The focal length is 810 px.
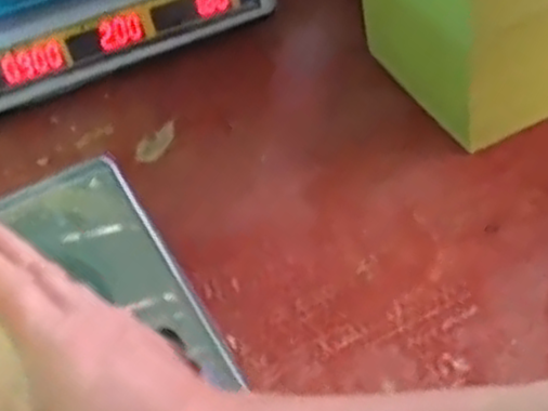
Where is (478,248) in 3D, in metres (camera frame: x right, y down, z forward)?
(0.154, 0.033, 0.599)

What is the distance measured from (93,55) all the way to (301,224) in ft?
0.858

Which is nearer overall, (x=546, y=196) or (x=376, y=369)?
(x=376, y=369)

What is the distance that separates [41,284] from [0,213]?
0.184 metres

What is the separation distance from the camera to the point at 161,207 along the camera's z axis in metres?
0.679

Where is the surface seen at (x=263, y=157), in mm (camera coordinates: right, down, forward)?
(-8, -41, 699)

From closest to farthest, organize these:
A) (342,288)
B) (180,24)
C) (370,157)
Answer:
(342,288) < (370,157) < (180,24)

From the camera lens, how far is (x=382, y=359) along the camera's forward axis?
1.807 feet

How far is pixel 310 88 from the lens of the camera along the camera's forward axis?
0.737m

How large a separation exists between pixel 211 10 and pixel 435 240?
315 millimetres

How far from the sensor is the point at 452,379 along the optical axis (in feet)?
1.766

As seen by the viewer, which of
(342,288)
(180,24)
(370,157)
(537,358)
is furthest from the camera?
(180,24)

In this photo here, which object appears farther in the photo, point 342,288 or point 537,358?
point 342,288

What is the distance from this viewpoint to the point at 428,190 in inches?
24.92

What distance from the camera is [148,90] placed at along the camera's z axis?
773 millimetres

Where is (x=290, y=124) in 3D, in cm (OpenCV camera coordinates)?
(1.5, -7.1, 71.4)

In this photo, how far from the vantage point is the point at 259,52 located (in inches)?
30.93

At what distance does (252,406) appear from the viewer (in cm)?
37.0

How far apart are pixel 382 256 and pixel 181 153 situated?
21.5 centimetres

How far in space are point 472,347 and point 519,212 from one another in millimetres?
127

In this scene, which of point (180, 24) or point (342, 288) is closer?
point (342, 288)

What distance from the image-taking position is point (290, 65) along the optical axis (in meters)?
0.762

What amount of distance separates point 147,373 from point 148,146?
38.0 centimetres
